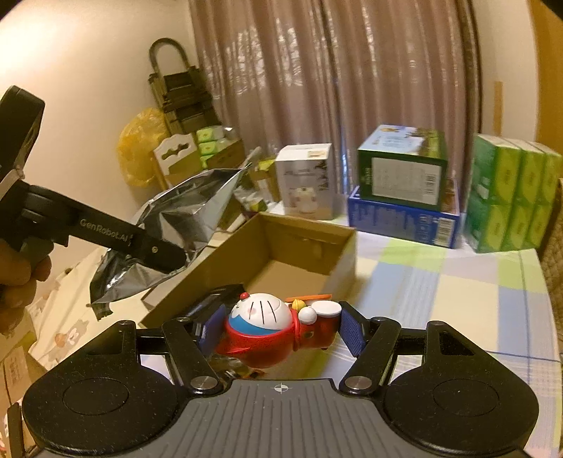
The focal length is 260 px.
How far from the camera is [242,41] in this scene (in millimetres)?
1378

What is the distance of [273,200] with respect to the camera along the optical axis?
1302 millimetres

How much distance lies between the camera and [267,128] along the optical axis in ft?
5.652

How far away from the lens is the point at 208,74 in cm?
170.1

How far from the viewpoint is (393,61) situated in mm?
1099

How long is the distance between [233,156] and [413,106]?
3.504 feet

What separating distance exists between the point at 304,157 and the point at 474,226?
0.456m

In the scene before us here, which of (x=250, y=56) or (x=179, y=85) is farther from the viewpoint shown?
(x=179, y=85)

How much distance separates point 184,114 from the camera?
1669mm

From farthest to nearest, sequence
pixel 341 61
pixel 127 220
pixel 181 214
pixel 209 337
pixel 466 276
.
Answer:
pixel 127 220 → pixel 341 61 → pixel 466 276 → pixel 181 214 → pixel 209 337

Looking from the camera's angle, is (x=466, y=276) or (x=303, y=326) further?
(x=466, y=276)

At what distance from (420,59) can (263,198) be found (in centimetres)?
116.1

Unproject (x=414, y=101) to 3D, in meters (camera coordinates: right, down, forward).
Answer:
(0.747, -0.797, 1.175)

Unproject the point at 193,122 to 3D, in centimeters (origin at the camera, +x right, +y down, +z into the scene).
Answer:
(-65.2, -91.5, 175.0)

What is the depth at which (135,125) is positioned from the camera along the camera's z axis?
1315 millimetres

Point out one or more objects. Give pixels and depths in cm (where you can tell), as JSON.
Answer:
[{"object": "box", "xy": [338, 254]}, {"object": "pouch", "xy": [169, 226], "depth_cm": 17.9}]

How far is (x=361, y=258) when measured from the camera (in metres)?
0.572

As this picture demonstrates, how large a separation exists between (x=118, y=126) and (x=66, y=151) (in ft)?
1.272
